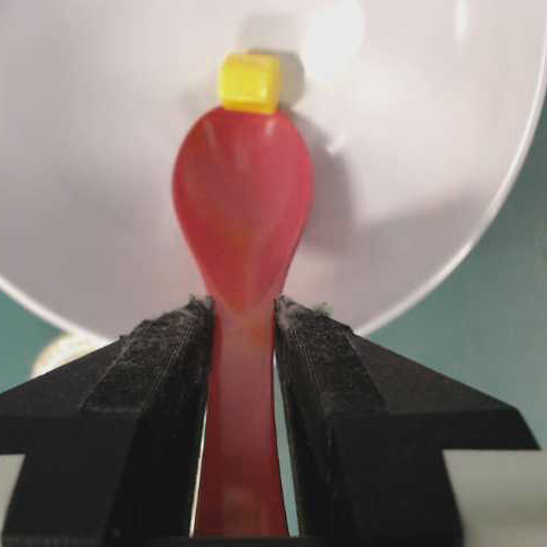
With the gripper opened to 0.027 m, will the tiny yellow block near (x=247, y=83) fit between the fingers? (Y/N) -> Y
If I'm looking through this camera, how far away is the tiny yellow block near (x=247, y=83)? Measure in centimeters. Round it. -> About 20 cm from the camera.
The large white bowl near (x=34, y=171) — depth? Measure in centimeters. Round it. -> Estimated at 20 cm.
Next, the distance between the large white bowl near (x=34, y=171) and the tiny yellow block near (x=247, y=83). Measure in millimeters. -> approx 62 mm
